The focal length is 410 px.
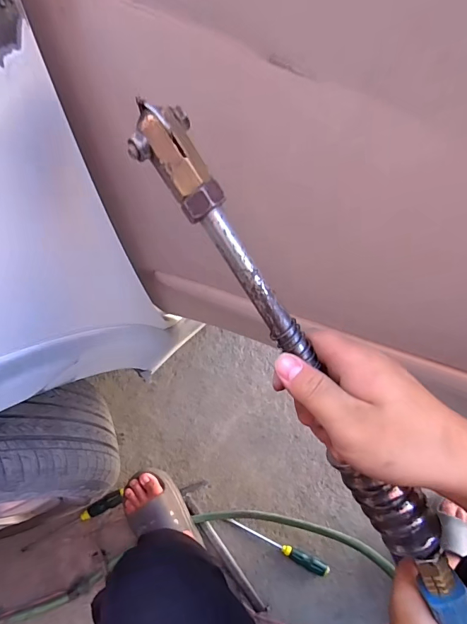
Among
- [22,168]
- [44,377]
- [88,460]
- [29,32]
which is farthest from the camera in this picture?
[88,460]

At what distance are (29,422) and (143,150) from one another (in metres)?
0.363

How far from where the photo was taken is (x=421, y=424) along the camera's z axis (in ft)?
0.702

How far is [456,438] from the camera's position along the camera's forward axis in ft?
0.691

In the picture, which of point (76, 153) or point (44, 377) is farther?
point (44, 377)

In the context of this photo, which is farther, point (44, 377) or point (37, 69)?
point (44, 377)

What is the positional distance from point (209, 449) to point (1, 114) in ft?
2.479

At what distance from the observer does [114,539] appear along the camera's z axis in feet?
2.579

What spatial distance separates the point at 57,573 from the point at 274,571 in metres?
0.466

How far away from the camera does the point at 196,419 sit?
35.93 inches

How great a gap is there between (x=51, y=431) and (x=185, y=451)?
1.469 ft

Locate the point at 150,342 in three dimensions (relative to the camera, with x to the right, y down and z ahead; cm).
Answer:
(-12.3, 6.0, 60.6)

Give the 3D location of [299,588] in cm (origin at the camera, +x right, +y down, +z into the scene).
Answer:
(14.0, 59.7, 74.4)

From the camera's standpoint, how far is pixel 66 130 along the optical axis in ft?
0.972

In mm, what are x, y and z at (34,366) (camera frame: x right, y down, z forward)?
(-183, 59, 371)

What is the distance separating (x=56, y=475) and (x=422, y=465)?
434 mm

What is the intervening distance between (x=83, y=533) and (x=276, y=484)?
1.433 ft

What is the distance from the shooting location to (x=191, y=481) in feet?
2.745

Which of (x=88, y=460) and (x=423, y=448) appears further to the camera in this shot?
(x=88, y=460)

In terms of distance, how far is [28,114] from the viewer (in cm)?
27.2

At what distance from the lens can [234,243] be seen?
0.250 meters

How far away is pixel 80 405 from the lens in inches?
21.73

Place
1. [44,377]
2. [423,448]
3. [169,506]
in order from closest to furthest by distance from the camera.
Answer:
[423,448]
[44,377]
[169,506]
